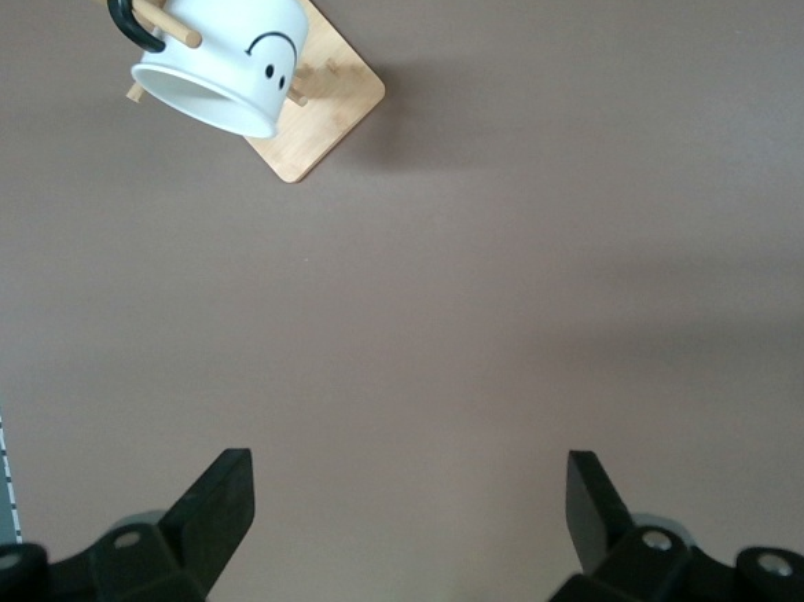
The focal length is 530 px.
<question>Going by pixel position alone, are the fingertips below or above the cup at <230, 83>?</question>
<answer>Below</answer>
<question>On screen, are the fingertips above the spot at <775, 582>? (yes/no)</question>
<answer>Yes</answer>
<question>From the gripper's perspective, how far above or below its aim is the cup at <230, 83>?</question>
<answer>16.7 cm up</answer>
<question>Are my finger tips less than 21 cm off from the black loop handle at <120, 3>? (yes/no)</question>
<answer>No</answer>
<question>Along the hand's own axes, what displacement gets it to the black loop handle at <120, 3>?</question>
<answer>17.0 cm left, 20.3 cm up and 14.8 cm forward</answer>
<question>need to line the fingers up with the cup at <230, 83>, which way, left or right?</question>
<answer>Left</answer>
